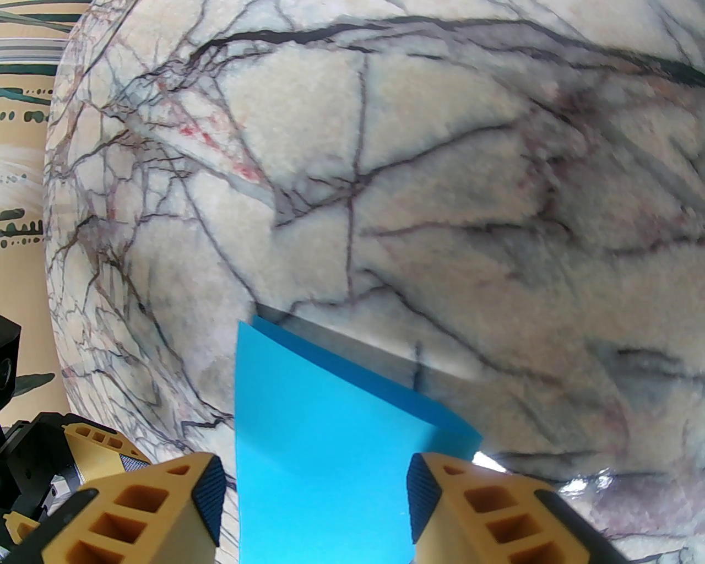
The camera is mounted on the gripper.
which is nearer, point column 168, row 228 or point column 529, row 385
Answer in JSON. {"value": "point column 529, row 385"}
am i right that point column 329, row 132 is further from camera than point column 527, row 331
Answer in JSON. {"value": true}
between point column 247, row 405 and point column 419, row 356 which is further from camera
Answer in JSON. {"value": "point column 247, row 405"}
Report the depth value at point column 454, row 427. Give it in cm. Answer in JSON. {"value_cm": 9.3}
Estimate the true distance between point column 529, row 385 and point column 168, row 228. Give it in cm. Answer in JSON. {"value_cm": 17.3}
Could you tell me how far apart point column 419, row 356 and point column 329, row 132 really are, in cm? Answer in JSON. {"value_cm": 7.5}
